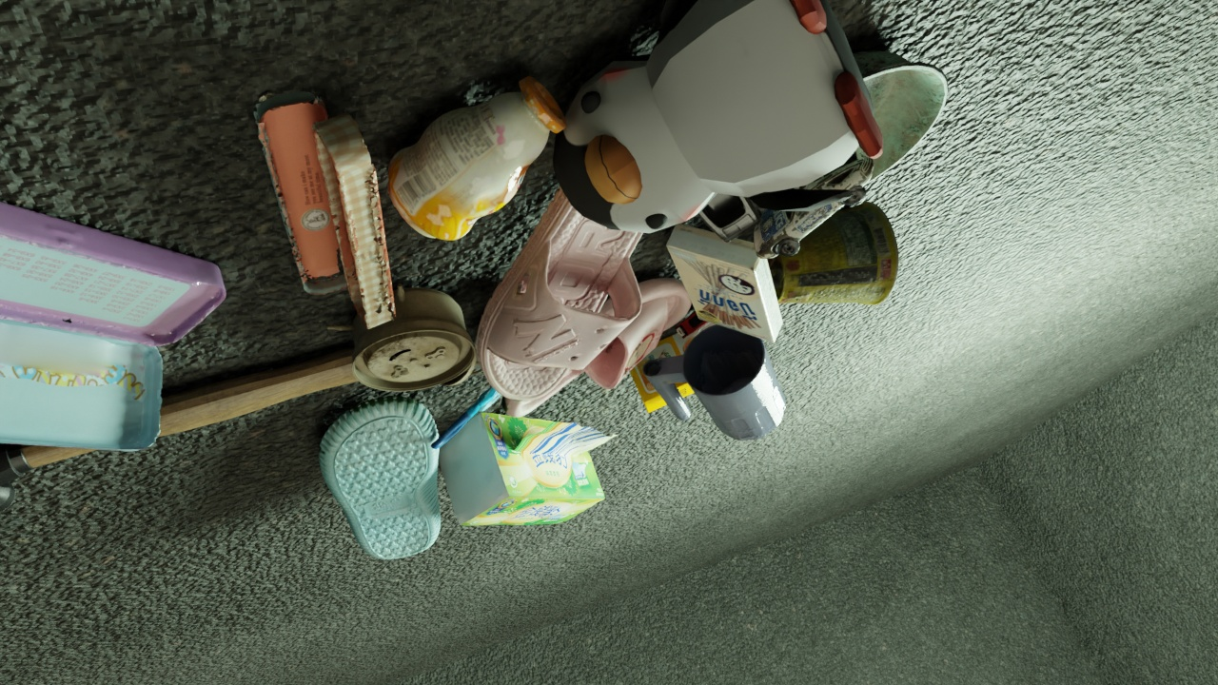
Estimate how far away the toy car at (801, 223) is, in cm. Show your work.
Edge pixels: (752, 238), (872, 175)
Actual size ≈ 10.1 cm
Size in pixels = √((872 − 752)² + (238 − 175)²) = 136 px
Focal length ≈ 870 px
Distance = focal length × actual size / size in pixels = 870 × 10.1 / 136 = 64.6 cm
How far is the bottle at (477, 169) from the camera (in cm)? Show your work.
Edge pixels: (400, 216), (555, 100)
Actual size ≈ 11.4 cm
Size in pixels = √((555 − 400)² + (216 − 100)²) = 194 px
Distance = focal length × actual size / size in pixels = 870 × 11.4 / 194 = 51.1 cm
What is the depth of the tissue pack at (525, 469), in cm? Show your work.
Edge pixels: (439, 467), (595, 467)
Actual size ≈ 17.5 cm
Size in pixels = 595 − 439 = 156 px
Distance = focal length × actual size / size in pixels = 870 × 17.5 / 156 = 97.6 cm
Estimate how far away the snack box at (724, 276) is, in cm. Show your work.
Edge pixels: (676, 226), (774, 341)
Actual size ≈ 13.5 cm
Size in pixels = √((774 − 676)² + (341 − 226)²) = 151 px
Distance = focal length × actual size / size in pixels = 870 × 13.5 / 151 = 77.8 cm
